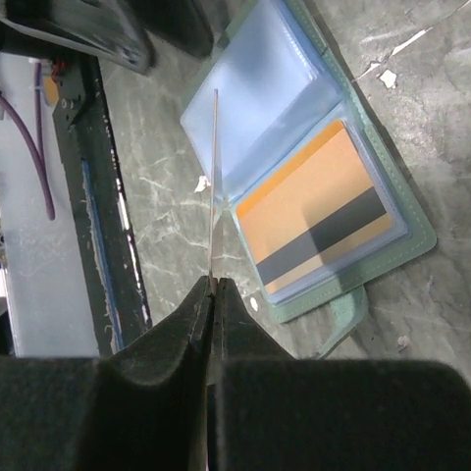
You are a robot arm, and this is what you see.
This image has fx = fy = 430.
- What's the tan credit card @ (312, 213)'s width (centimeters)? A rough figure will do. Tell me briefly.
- A gripper closing on the tan credit card @ (312, 213) needs an opening of about 5 centimeters.
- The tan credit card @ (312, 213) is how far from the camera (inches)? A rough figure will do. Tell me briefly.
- The estimated depth of the tan credit card @ (312, 213) from the camera is 8 inches.
